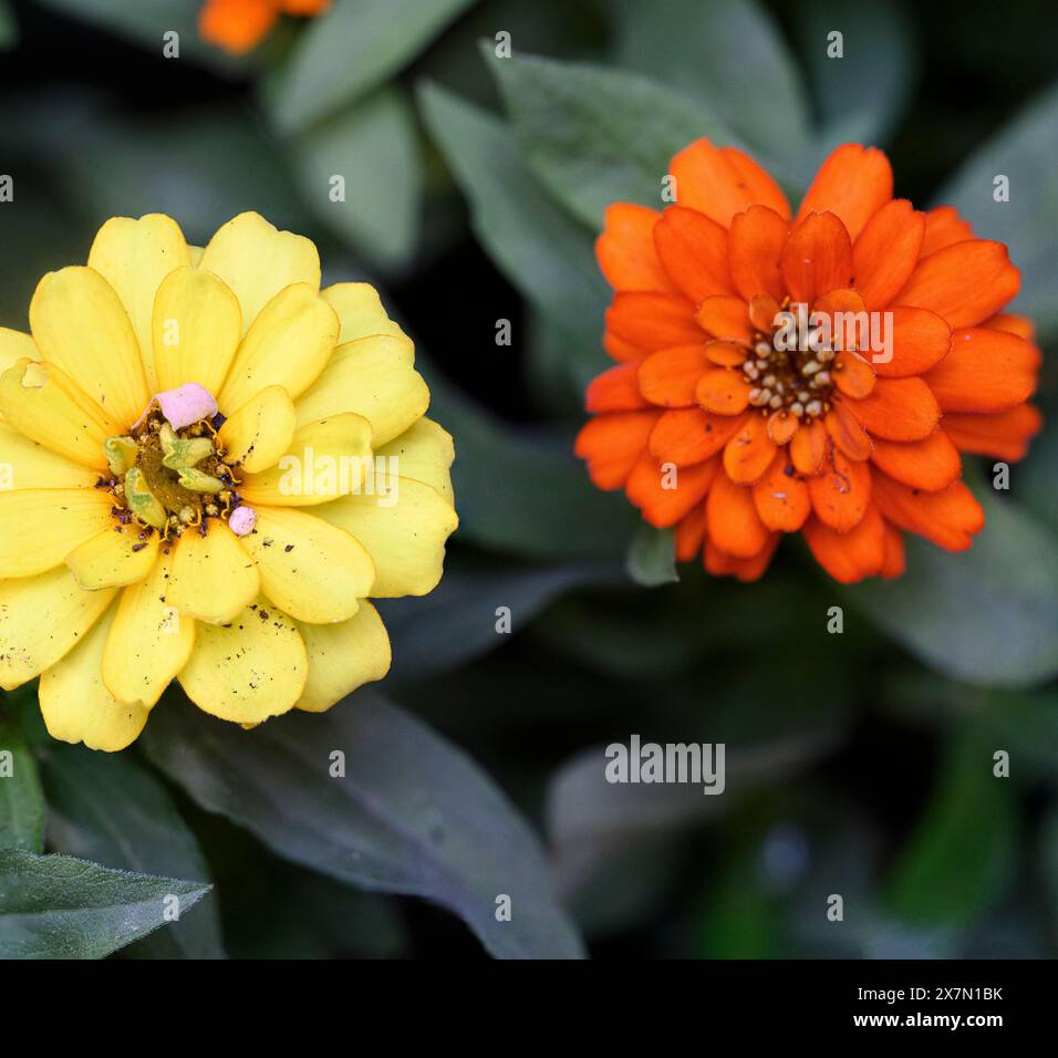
Question: Estimate depth: the flower center at [170, 475]. Answer in a sentence.
Answer: The camera is separated from the flower center at [170, 475] by 19.5 cm.

Question: So which is further, the spot at [618, 778] or the orange petal at [962, 282]? Answer in a sentence.
Answer: Comparing the orange petal at [962, 282] and the spot at [618, 778], the more distant object is the spot at [618, 778].

Question: For my depth test, please say which of the green leaf at [373, 812] and the spot at [863, 826] is the farther object. Answer in a sentence.
Answer: Between the green leaf at [373, 812] and the spot at [863, 826], the object deeper in the scene is the spot at [863, 826].

Question: Find the depth of the spot at [332, 743]. Answer in a sentence.
Answer: The range from the camera to the spot at [332, 743] is 21.6 cm.

Question: how far away is the spot at [684, 469] from the camera in this shot
Answer in a sentence.
Answer: From where the picture was taken, the spot at [684, 469] is about 20.1 cm away.

Question: How far is the orange petal at [962, 282] located from the flower center at [170, 475]? Answer in a sentence.
Answer: The direct distance between the orange petal at [962, 282] and the flower center at [170, 475] works out to 7.8 cm.

Question: Based on this photo, what's the distance between the green leaf at [373, 812] and the spot at [618, 778]? Answer in a sentence.
Answer: The straight-line distance between the green leaf at [373, 812] and the spot at [618, 778] is 4.9 cm.

